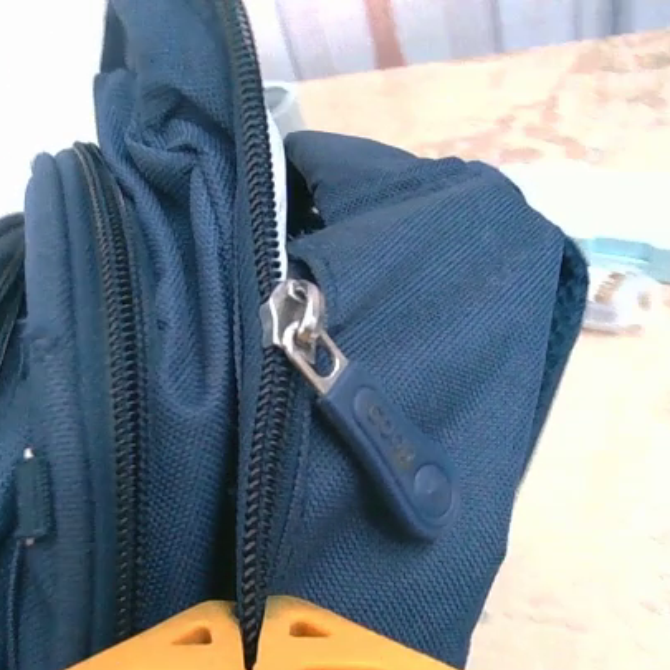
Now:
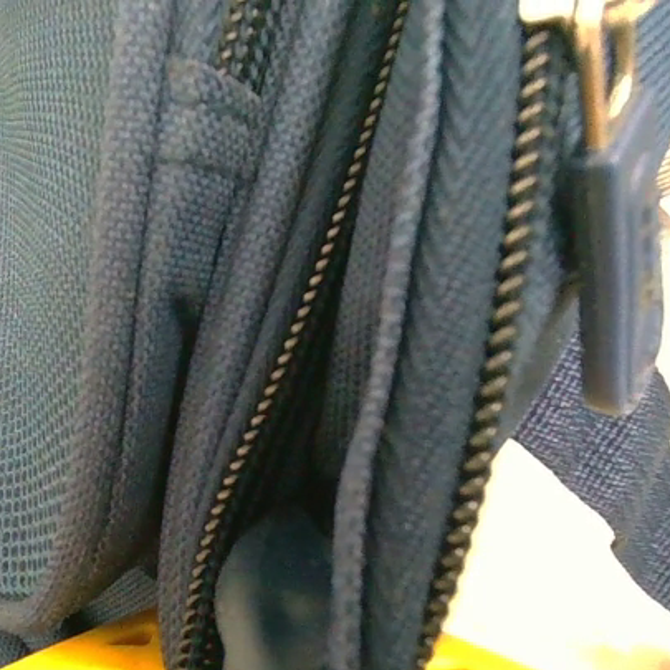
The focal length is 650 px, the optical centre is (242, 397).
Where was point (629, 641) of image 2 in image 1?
out of view
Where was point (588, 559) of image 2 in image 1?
out of view
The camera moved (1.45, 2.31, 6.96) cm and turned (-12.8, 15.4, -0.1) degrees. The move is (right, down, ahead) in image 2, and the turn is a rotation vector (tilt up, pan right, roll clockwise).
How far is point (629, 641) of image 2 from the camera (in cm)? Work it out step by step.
In image 1: out of view, so can't triangulate
Depth: about 18.9 cm
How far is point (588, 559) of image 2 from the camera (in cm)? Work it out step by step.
In image 1: out of view, so can't triangulate
Depth: about 20.2 cm
